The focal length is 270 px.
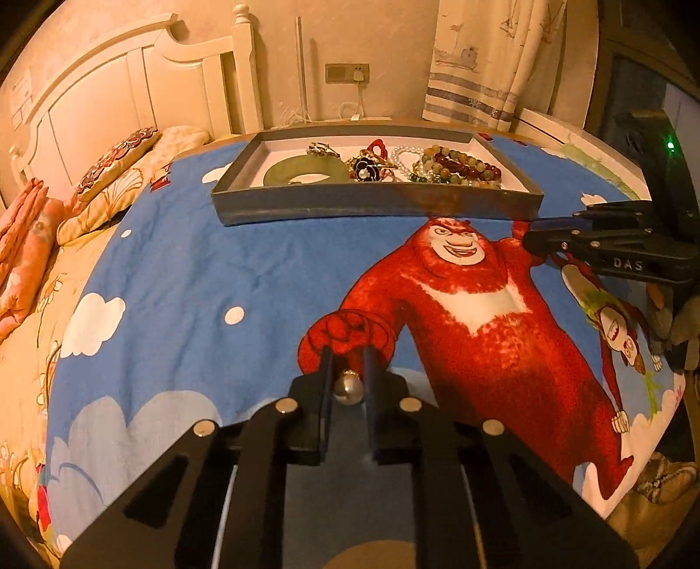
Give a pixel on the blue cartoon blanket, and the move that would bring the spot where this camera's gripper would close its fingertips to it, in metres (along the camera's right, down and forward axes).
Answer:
(183, 272), offset (-0.120, -0.046, 0.039)

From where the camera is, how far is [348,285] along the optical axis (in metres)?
0.162

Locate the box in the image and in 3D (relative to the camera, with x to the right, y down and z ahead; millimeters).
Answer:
(375, 205), at (20, -63, 199)

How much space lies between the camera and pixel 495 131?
1.472 feet

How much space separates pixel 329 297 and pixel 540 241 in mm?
166

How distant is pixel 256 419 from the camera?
2.75 inches

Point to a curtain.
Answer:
[486, 65]

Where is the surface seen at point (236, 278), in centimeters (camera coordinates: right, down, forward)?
(-7.4, -0.6, 16.6)

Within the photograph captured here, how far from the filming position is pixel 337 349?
5.27 inches

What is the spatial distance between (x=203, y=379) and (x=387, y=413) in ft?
0.320

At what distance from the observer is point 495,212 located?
20.5 centimetres

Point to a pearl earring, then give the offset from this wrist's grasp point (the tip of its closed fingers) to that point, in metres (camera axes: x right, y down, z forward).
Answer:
(347, 386), offset (0.000, 0.009, -0.018)

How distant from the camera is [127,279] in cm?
16.5

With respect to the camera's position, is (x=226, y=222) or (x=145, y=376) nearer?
(x=145, y=376)

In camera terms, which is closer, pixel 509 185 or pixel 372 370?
pixel 372 370

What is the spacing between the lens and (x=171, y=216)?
0.721ft

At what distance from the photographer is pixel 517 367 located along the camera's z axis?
119 mm

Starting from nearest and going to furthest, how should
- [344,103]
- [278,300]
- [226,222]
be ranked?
[278,300] < [226,222] < [344,103]

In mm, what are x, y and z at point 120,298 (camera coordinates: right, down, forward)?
(-176, 8, 152)

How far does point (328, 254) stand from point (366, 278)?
0.106 feet

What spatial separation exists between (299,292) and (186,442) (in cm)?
11.1
